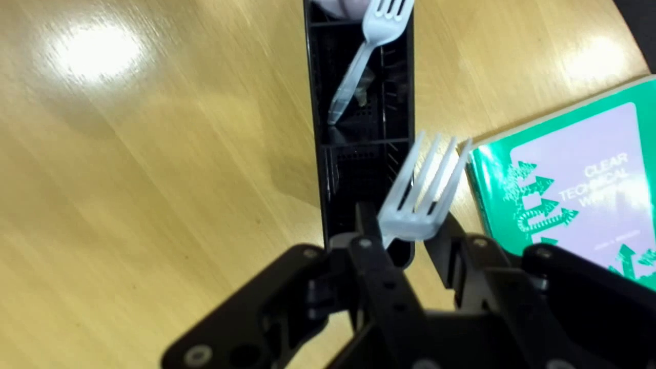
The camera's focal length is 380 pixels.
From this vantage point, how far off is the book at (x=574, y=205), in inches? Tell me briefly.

Around 14.1 inches.

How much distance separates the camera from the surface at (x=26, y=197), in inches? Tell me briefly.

Somewhere near 13.1 inches.

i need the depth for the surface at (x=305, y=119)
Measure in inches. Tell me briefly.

About 13.0 inches.

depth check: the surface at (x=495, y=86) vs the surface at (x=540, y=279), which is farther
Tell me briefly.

Farther: the surface at (x=495, y=86)

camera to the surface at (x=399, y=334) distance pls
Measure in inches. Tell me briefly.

That's 3.1 inches.

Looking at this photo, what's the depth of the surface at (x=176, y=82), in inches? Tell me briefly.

It's roughly 12.4 inches from the lens.

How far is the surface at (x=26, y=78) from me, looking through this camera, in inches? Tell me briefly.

The depth is 12.1 inches.

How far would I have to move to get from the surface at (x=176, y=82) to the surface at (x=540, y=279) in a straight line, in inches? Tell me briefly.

About 11.8 inches.

